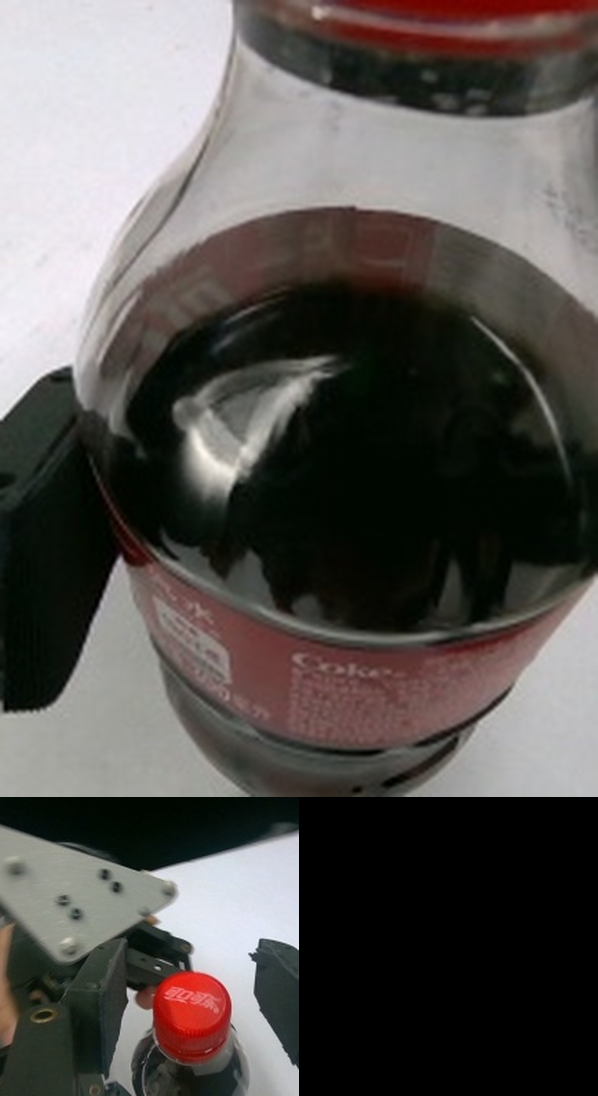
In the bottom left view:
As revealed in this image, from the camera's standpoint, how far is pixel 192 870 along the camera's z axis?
0.505 m

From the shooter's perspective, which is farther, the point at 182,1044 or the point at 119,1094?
the point at 119,1094

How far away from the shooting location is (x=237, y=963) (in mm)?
367

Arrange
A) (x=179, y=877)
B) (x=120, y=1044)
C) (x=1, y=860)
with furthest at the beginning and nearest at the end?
(x=179, y=877), (x=120, y=1044), (x=1, y=860)

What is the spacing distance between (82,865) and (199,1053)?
89 millimetres

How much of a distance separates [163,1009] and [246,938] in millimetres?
327

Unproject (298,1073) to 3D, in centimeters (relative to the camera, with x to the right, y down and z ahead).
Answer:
(14.0, 11.9, 27.3)

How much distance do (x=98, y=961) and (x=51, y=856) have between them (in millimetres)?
62

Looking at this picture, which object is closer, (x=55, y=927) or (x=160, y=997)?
(x=160, y=997)

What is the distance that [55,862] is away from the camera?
126mm

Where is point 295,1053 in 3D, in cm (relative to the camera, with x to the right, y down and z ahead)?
(4.0, 2.9, 7.9)

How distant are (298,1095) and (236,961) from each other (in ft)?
0.522

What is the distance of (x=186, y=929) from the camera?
0.415m

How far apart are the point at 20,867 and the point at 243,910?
1.175 ft

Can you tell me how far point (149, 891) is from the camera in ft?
0.443

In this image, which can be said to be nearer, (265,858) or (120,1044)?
(120,1044)

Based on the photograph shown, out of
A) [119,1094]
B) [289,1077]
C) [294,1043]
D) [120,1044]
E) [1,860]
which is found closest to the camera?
[294,1043]

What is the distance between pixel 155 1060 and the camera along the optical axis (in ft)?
0.435

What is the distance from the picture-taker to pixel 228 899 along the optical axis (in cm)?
44.7

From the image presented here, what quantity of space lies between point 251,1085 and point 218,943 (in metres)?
0.178

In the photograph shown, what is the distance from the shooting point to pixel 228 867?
0.499 meters

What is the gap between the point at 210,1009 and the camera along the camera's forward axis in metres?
0.089

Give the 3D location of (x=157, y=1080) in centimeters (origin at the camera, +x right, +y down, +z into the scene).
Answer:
(0.4, 5.6, 12.6)
